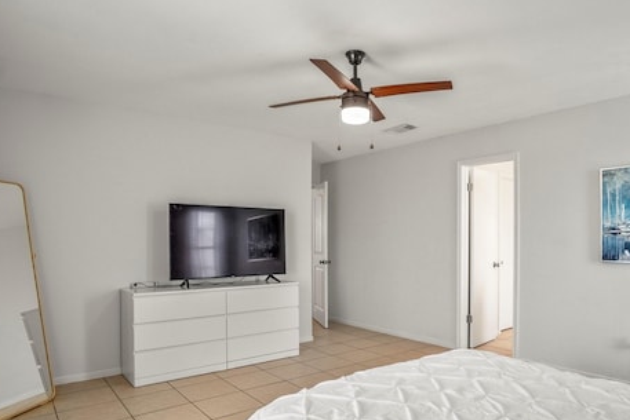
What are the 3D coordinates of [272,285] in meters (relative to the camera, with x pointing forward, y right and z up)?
(4.78, -0.44, -0.81)

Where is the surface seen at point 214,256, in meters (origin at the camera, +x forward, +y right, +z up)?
(4.68, -1.01, -0.48)

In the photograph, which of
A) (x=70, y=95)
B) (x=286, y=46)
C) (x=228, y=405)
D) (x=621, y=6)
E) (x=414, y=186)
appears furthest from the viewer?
(x=414, y=186)

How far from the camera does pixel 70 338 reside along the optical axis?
4.16 metres

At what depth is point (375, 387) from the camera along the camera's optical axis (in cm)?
203

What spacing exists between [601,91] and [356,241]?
3.74 metres

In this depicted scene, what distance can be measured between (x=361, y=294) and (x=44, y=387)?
392 centimetres

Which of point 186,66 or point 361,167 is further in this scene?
point 361,167

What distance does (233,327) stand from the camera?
4535 millimetres

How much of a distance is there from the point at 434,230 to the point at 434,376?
3.34 m

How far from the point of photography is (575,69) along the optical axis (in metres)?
3.16

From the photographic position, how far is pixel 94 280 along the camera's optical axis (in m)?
4.29

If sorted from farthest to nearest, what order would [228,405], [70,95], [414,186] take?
[414,186] > [70,95] > [228,405]

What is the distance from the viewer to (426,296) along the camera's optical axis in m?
5.42

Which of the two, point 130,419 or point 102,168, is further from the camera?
point 102,168

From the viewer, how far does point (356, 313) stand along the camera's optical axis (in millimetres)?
6504

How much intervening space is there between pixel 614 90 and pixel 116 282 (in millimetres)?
4731

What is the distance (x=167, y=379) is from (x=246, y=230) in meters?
1.63

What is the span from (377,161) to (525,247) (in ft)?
8.09

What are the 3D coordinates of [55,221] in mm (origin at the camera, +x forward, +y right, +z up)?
(4152, -2256, -103)

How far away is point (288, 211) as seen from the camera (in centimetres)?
545

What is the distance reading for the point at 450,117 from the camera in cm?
450

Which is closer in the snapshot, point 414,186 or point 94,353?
point 94,353
